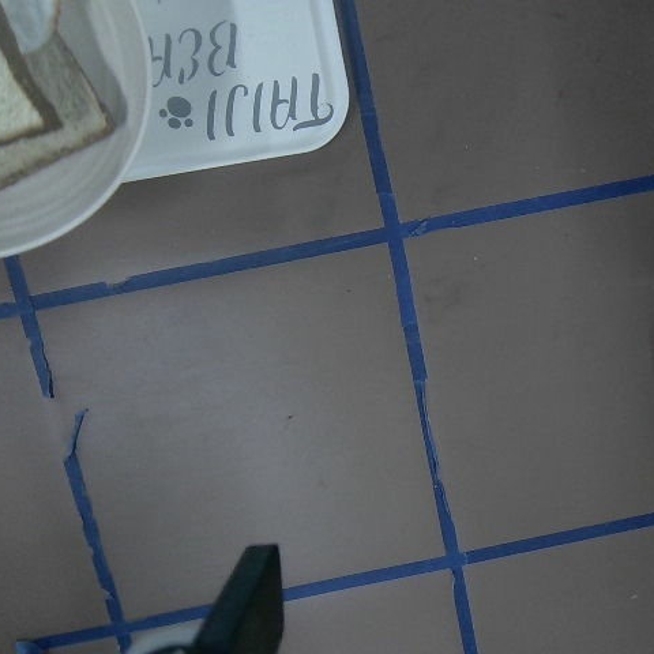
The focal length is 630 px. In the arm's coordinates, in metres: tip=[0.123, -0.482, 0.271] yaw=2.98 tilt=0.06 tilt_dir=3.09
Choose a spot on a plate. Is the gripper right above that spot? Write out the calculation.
Plate: at (48, 203)
Where the gripper would land: (418, 369)
Offset right in the image ≈ -0.215 m
Offset up in the image ≈ 0.113 m
Image right, in the arm's axes = (cos(yaw), sin(yaw)) = (cos(2.98), sin(2.98)) = (-0.987, 0.161)
Image up, in the arm's axes = (-sin(yaw), cos(yaw)) = (-0.161, -0.987)
Move = offset right * image right + offset up * image up = -0.215 * (-0.987, 0.161) + 0.113 * (-0.161, -0.987) = (0.194, -0.146) m
Target = tip + move = (0.123, -0.482) + (0.194, -0.146) = (0.317, -0.628) m
Length of the move = sqrt(0.194^2 + (-0.146)^2) = 0.243 m
Lined up (within 0.02 m)? 0.243 >= 0.02, so no
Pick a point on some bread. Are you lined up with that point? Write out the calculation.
Bread: at (18, 109)
Where the gripper would land: (418, 369)
Offset right in the image ≈ -0.199 m
Offset up in the image ≈ 0.154 m
Image right, in the arm's axes = (cos(yaw), sin(yaw)) = (cos(2.98), sin(2.98)) = (-0.987, 0.161)
Image up, in the arm's axes = (-sin(yaw), cos(yaw)) = (-0.161, -0.987)
Move = offset right * image right + offset up * image up = -0.199 * (-0.987, 0.161) + 0.154 * (-0.161, -0.987) = (0.172, -0.184) m
Target = tip + move = (0.123, -0.482) + (0.172, -0.184) = (0.295, -0.666) m
Length of the move = sqrt(0.172^2 + (-0.184)^2) = 0.252 m
Lined up (within 0.02 m)? 0.252 >= 0.02, so no
